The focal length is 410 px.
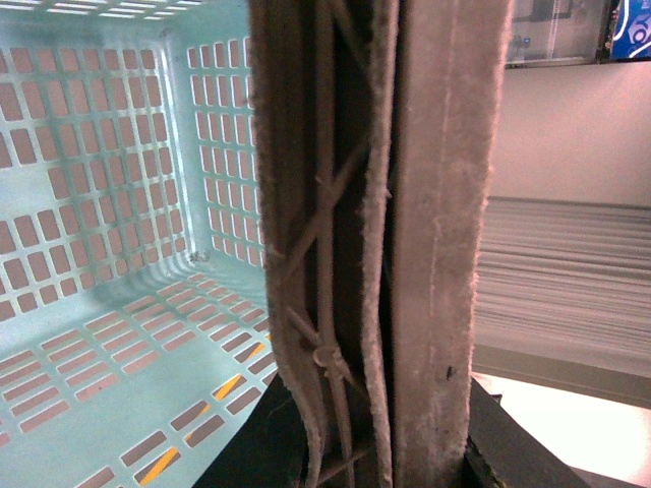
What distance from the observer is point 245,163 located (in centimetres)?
31.6

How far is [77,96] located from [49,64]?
23mm

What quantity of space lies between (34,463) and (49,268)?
0.428 ft

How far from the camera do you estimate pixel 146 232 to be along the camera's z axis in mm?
340

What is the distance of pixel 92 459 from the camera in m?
0.224

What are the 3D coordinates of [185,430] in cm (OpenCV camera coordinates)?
(-8.3, 10.8, 24.0)

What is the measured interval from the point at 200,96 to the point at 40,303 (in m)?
0.195

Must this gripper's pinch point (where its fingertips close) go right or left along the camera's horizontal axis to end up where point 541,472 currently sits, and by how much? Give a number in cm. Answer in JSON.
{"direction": "right", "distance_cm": 2.4}

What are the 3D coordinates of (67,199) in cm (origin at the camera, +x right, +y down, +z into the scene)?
(-18.4, -3.6, 28.7)

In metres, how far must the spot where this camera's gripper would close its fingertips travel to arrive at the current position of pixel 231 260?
0.279

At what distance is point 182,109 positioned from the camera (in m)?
0.326

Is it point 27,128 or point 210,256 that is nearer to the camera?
point 27,128

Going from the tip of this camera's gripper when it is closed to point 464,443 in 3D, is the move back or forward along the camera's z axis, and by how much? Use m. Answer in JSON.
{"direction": "back", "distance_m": 0.032}

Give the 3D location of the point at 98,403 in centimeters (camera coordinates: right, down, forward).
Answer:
(-14.3, 9.7, 25.4)

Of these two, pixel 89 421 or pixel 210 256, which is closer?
pixel 89 421

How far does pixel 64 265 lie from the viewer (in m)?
0.298

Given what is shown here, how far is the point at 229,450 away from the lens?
0.221ft

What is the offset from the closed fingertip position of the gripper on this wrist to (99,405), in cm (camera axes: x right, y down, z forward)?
(-15.1, 7.6, 15.1)

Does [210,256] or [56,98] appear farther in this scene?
[210,256]

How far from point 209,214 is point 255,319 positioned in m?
0.108

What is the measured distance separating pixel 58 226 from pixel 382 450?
301 mm

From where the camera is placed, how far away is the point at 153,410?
0.252 meters

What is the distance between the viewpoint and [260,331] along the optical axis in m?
0.311

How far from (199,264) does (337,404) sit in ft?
1.083

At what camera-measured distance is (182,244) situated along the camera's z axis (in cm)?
36.8
